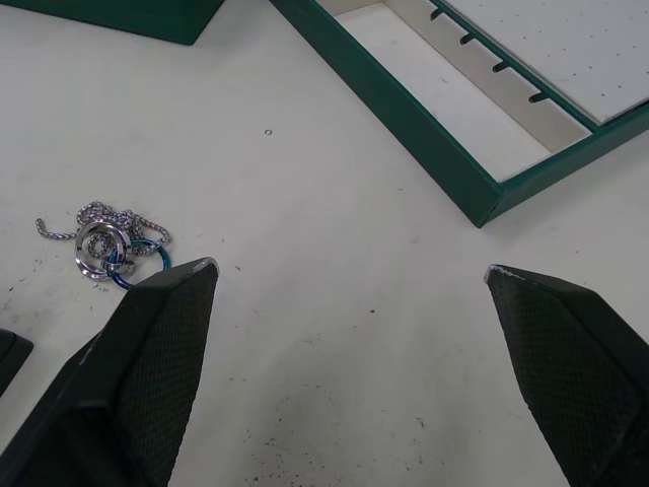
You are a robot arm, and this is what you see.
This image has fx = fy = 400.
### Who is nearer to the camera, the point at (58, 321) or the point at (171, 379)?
The nearer to the camera, of the point at (58, 321) and the point at (171, 379), is the point at (171, 379).

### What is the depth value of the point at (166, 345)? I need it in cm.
Measured from the camera, the point at (166, 345) is 7.0 cm away.

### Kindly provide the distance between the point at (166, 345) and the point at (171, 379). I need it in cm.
The direct distance between the point at (166, 345) and the point at (171, 379) works out to 0.7 cm.

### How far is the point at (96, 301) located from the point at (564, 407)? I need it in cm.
The vector from the point at (96, 301) to the point at (564, 407) has a length of 14.2 cm.

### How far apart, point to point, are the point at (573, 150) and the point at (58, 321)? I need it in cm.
The real-world distance between the point at (573, 150) and the point at (58, 321) is approximately 19.9 cm.

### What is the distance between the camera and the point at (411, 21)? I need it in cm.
In camera coordinates, the point at (411, 21) has a depth of 21.6 cm.

